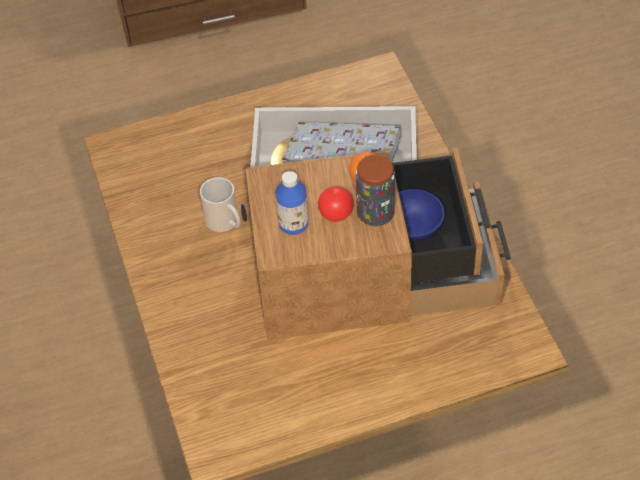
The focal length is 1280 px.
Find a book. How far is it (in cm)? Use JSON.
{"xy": [339, 140], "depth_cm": 295.9}
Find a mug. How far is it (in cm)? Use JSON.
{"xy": [219, 205], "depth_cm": 283.8}
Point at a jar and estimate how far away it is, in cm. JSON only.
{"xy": [375, 190], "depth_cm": 249.5}
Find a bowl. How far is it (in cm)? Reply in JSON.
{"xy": [421, 213], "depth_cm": 274.8}
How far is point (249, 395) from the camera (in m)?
2.643
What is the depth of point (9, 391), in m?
3.572
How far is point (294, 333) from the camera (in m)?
2.718
